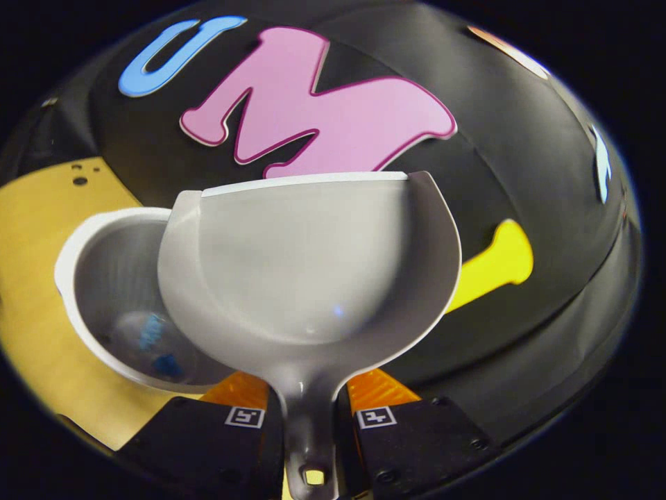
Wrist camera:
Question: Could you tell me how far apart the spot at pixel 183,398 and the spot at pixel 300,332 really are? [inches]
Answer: It comes to 3.6 in.

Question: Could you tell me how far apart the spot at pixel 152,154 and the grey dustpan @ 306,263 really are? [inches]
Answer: It comes to 18.0 in.

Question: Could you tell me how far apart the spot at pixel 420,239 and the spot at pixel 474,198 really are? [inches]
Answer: It comes to 8.0 in.

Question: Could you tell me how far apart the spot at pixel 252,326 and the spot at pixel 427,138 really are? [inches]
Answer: It comes to 12.3 in.

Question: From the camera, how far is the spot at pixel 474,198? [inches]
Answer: Roughly 10.8 in from the viewpoint.

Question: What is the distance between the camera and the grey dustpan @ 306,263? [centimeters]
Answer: About 15.4 cm from the camera.

